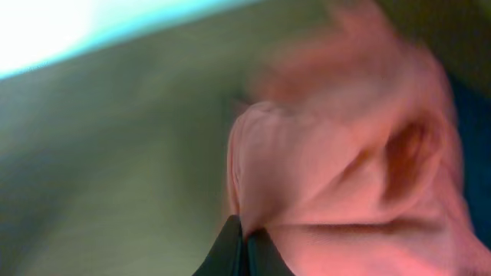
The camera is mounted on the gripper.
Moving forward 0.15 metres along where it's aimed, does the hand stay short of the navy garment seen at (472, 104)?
yes
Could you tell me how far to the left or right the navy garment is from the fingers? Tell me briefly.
0.274 metres to the right, roughly.
